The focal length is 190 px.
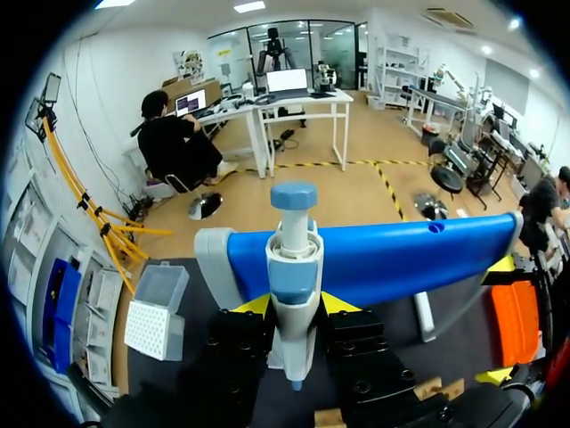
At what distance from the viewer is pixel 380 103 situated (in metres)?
2.970

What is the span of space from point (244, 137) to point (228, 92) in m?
2.130

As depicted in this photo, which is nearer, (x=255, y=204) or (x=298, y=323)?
(x=298, y=323)

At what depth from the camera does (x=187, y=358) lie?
0.261 metres

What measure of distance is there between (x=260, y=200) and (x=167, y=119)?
3.402 ft

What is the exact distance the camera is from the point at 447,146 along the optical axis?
1.860m

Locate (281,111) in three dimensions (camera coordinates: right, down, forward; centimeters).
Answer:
(-19.2, -173.0, 257.5)

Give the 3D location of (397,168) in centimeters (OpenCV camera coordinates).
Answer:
(113.4, -60.6, 179.5)

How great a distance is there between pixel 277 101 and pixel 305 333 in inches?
61.65

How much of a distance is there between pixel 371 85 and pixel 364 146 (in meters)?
2.772

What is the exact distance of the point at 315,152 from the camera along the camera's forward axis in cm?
207.4

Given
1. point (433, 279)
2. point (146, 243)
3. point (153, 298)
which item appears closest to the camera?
point (433, 279)

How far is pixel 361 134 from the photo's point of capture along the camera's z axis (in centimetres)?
232.0

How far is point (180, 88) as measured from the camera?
209.5 cm

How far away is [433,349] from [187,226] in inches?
71.25

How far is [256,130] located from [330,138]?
3.912ft

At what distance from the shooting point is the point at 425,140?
203.9 cm

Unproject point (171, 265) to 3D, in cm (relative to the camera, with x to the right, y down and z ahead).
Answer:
(-30.9, 10.6, 39.7)

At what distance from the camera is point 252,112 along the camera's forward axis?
1.280 m

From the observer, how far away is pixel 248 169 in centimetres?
196.4

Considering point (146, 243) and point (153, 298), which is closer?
point (153, 298)

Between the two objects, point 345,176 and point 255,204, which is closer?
point 255,204

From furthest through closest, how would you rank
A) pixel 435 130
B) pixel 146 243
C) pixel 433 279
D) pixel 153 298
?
pixel 435 130, pixel 146 243, pixel 153 298, pixel 433 279
